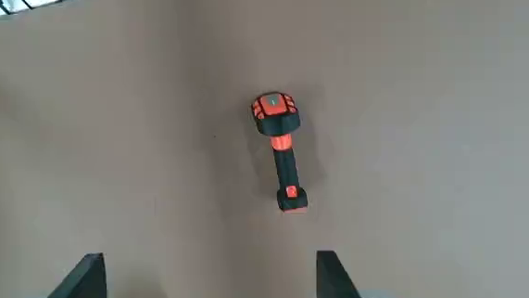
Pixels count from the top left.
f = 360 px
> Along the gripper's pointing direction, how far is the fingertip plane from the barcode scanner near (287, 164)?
The barcode scanner near (287, 164) is 0.410 m ahead.
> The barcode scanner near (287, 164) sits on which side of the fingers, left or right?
The answer is right.
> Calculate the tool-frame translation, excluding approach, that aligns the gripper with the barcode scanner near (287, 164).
It's 0.092 m right and 0.051 m down in the gripper's frame.
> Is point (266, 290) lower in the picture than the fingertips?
Yes.
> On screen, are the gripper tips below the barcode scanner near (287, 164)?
Yes.
